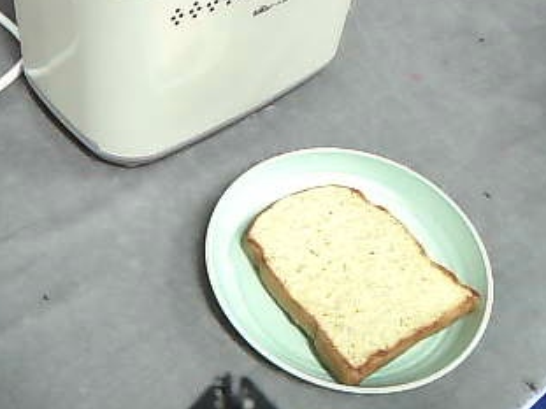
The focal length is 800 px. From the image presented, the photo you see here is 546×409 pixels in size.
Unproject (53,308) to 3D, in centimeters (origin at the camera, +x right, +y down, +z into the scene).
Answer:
(-14.6, 6.9, 51.9)

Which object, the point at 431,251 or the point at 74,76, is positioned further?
the point at 431,251

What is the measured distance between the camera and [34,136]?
1.980 feet

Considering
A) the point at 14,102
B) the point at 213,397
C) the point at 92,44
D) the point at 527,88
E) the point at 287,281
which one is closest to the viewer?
the point at 213,397

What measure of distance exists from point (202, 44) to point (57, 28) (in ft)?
0.312

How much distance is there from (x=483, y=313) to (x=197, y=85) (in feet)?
0.813

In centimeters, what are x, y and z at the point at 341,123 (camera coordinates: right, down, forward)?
(5.6, -6.6, 65.7)

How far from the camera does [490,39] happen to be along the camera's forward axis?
749 millimetres

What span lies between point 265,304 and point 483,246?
160 mm

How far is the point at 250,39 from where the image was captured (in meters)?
0.554

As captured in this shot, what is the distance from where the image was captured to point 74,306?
52.1cm

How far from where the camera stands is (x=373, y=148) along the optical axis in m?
0.646

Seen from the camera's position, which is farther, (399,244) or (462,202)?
(462,202)

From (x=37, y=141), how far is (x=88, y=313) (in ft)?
0.509

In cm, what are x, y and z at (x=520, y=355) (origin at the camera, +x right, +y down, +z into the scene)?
(16.9, 10.4, 55.1)

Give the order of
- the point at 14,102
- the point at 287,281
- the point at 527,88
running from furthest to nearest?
the point at 527,88 → the point at 14,102 → the point at 287,281

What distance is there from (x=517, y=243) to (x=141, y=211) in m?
0.282

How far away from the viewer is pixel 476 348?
549mm

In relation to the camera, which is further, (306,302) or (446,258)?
(446,258)

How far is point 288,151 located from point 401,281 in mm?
147

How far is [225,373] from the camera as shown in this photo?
0.510 metres

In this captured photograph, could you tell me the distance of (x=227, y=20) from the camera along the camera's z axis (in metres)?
0.520

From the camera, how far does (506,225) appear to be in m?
0.618
